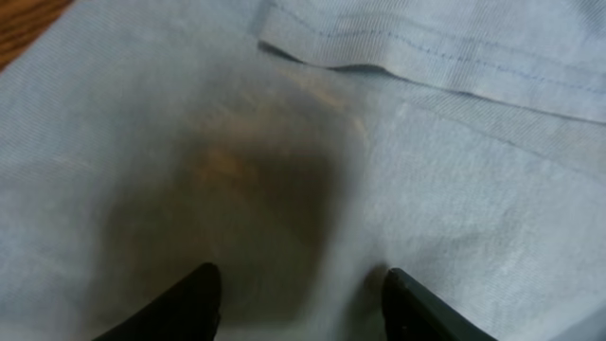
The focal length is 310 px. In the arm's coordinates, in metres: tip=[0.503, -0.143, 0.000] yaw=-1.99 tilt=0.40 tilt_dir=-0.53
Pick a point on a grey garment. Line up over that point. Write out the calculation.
Grey garment: at (196, 151)
Spot straight below the gripper: (300, 277)
Offset right in the picture ≈ -0.032 m
Offset up in the picture ≈ 0.039 m
Picture right, in the arm's axes = (cos(yaw), sin(yaw)) = (cos(-1.99), sin(-1.99)) = (-0.407, -0.913)
Picture up, in the arm's axes = (-sin(yaw), cos(yaw)) = (0.913, -0.407)
Move = offset right · picture right + offset up · picture up = -0.032 · (-0.407, -0.913) + 0.039 · (0.913, -0.407) = (0.049, 0.013) m
Goal = tip + move = (0.503, -0.143) + (0.049, 0.013) = (0.552, -0.130) m
Distance to move = √(0.049² + 0.013²) = 0.051 m
Lined up before the move (within 0.02 m)? 0.051 ≥ 0.02, so no
